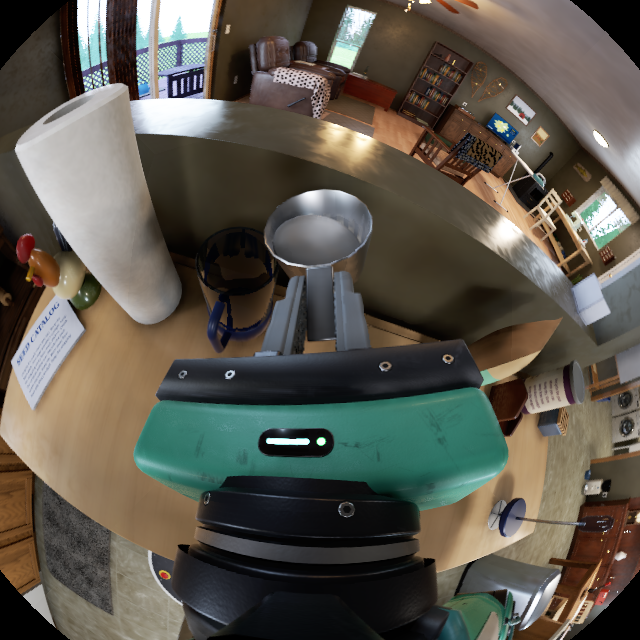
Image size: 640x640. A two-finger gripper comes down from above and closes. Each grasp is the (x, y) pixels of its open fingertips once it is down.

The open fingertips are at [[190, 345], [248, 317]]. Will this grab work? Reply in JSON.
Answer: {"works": true}

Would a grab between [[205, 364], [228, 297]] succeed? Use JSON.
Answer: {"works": true}

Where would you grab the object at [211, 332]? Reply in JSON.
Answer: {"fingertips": [[203, 324], [233, 334]]}

